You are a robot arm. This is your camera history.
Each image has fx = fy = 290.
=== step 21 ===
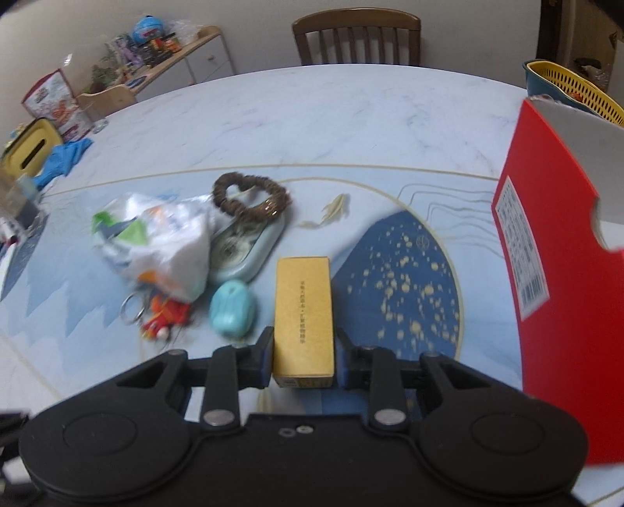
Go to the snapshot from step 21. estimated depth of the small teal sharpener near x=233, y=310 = 19 cm
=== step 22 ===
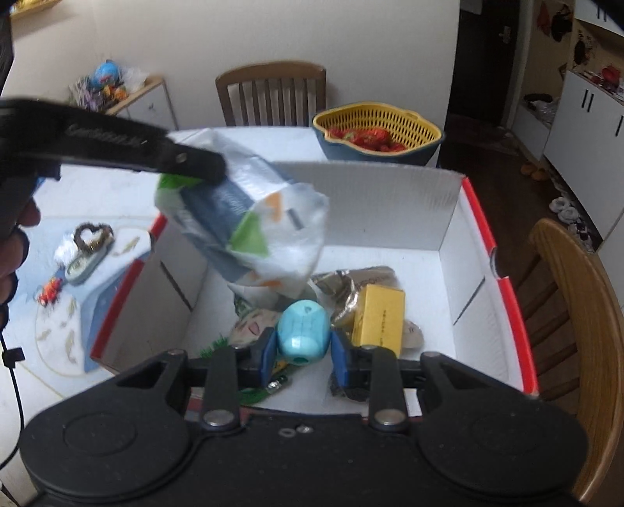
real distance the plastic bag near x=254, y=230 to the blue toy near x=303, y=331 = 6 cm
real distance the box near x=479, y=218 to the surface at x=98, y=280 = 46 cm
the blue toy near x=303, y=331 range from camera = 13 cm
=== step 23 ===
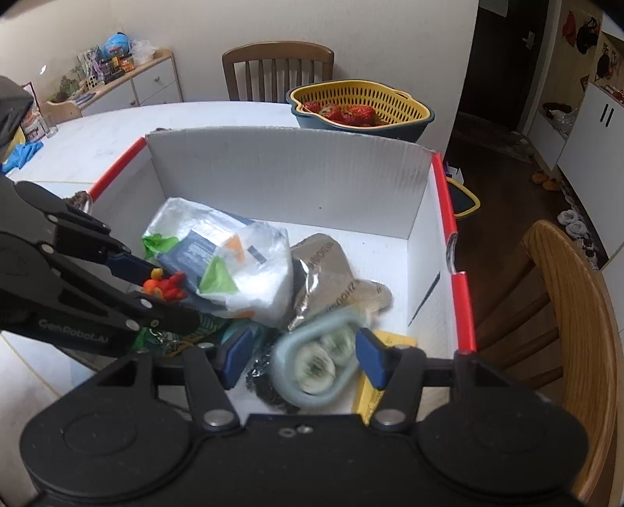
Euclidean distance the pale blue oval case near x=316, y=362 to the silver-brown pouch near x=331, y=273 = 7 cm
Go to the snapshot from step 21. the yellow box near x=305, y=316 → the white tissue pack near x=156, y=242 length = 11 cm
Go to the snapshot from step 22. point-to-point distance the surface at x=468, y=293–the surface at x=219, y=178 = 22 cm
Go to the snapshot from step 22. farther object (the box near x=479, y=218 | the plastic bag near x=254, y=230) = the box
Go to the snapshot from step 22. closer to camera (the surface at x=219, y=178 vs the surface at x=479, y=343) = the surface at x=219, y=178
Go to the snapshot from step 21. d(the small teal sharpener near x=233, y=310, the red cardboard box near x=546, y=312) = 20 cm
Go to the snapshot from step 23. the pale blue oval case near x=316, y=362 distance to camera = 18 cm
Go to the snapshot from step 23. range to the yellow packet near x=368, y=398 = 17 cm
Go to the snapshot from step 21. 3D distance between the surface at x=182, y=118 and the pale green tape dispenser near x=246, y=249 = 36 cm
